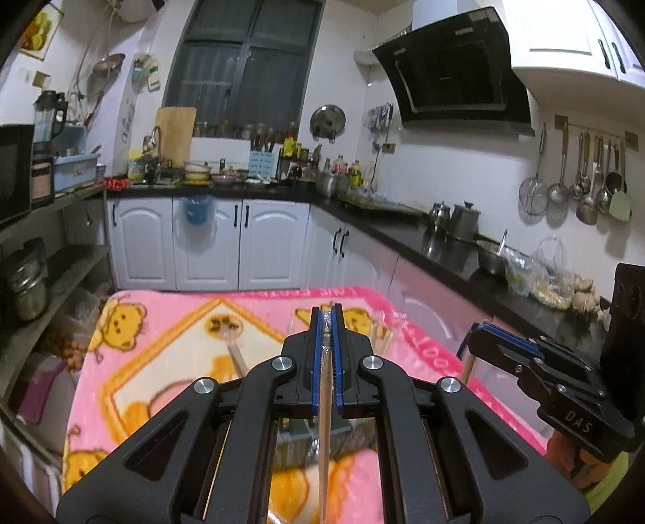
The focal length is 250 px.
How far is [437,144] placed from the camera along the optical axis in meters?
1.245

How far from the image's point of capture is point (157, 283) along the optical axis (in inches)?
50.79

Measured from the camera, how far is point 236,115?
166.7 centimetres

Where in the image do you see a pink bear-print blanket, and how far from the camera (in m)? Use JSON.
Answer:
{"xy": [161, 363], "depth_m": 0.364}

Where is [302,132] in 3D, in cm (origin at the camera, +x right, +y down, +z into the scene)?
(-15.6, -99.0, 181.0)

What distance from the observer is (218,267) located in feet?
4.677

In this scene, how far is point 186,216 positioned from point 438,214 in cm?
127.5

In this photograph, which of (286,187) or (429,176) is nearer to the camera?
(429,176)

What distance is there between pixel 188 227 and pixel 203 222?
121 mm

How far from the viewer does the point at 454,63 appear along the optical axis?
78.6cm

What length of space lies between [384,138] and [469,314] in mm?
1547

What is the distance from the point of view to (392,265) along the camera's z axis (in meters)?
0.834

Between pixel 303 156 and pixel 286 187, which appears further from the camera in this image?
pixel 303 156

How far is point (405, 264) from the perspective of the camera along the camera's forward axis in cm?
77.1

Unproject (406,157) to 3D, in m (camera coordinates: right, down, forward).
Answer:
(0.555, -0.657, 1.495)

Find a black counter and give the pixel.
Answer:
(444, 242)

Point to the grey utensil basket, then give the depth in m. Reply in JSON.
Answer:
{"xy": [306, 437], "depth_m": 0.212}

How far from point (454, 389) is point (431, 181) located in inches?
57.64

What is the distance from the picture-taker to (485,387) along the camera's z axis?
0.411 metres
